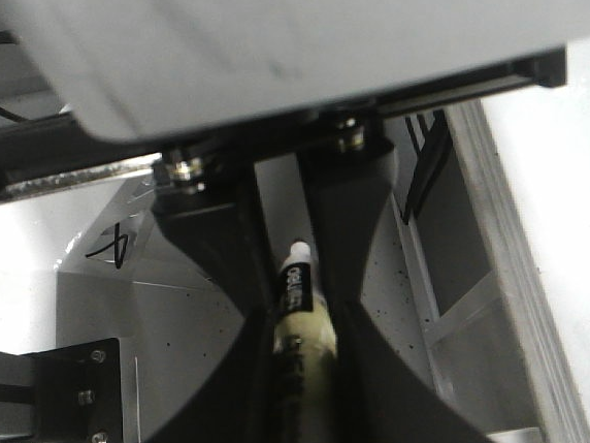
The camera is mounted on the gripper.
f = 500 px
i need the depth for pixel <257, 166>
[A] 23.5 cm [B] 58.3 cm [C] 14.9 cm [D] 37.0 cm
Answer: C
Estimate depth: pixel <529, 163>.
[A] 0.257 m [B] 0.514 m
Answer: A
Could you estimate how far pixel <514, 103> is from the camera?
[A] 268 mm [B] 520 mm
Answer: A
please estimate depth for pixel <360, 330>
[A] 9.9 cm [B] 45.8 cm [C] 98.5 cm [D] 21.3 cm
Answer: A
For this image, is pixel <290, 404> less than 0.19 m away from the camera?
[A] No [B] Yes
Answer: B
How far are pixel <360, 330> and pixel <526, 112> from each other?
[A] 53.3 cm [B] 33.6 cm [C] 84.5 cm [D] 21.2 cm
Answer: D
